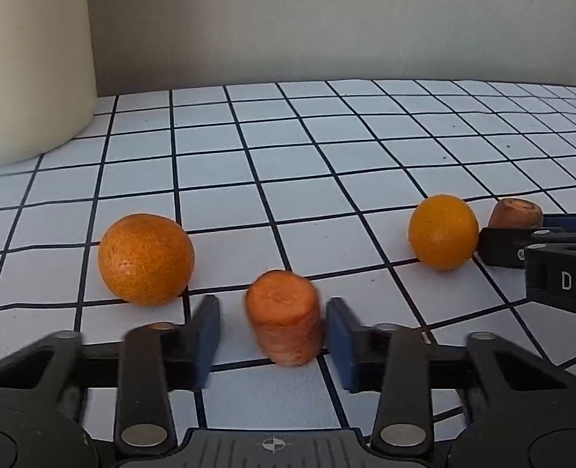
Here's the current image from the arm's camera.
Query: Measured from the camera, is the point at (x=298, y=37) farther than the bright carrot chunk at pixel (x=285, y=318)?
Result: Yes.
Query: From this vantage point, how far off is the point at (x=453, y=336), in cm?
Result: 16.8 cm.
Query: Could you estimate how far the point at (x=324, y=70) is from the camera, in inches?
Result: 16.2 in.
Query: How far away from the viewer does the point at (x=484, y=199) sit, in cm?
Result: 24.6 cm.
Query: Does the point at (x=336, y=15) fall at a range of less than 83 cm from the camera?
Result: Yes.
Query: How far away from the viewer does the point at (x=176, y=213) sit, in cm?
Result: 22.2 cm.
